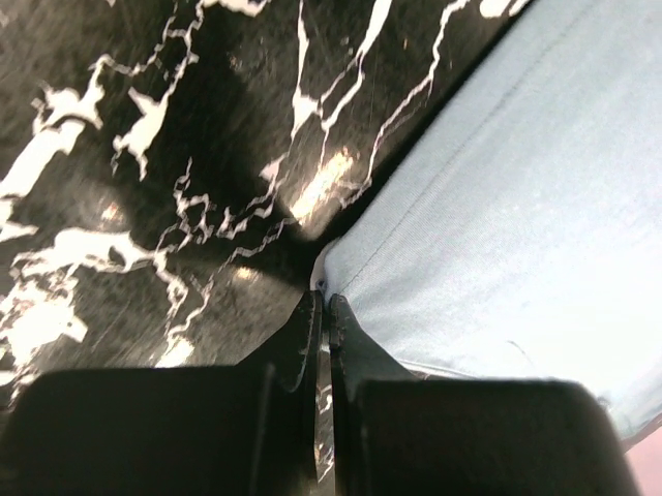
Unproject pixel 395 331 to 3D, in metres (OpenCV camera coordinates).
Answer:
(0.030, 0.037, 0.190)

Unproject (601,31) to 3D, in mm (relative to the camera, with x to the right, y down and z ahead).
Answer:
(95, -78, 141)

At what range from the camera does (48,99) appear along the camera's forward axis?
9.1 cm

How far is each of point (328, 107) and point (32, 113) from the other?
73 millimetres

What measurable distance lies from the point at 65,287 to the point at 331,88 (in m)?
0.098

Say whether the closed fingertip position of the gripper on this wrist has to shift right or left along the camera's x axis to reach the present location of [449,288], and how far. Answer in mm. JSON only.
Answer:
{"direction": "right", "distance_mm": 57}

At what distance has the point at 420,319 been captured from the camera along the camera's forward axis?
0.193 meters

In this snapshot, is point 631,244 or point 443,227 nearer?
point 443,227

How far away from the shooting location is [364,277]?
0.161m

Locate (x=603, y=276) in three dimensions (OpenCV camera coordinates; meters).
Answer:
(0.169, 0.015, 0.249)

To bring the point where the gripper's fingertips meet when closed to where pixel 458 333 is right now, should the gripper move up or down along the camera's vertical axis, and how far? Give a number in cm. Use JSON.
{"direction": "down", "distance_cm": 2.5}

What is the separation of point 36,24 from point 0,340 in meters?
0.092

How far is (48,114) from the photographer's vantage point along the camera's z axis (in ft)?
0.303

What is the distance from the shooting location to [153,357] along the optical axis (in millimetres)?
147

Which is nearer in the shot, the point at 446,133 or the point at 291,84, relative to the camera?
the point at 291,84

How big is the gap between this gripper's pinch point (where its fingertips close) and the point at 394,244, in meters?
0.036

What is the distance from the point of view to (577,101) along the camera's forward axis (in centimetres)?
15.7

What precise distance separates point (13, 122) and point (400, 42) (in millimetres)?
100

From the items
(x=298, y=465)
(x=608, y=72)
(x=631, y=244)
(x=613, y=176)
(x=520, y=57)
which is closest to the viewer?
(x=298, y=465)

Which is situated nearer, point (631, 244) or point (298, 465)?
point (298, 465)

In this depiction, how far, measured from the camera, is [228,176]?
11.8 cm

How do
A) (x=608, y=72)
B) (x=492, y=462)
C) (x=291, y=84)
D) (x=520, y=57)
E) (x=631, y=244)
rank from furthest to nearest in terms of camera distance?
(x=631, y=244) → (x=608, y=72) → (x=520, y=57) → (x=291, y=84) → (x=492, y=462)

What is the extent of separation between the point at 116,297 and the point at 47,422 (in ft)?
0.348

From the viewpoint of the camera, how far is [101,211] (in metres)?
0.110

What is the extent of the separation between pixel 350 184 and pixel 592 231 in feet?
0.506

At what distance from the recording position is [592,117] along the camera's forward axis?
16.5 centimetres

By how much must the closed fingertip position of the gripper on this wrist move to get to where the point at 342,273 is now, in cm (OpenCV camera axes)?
(0.6, -1.1, 0.6)
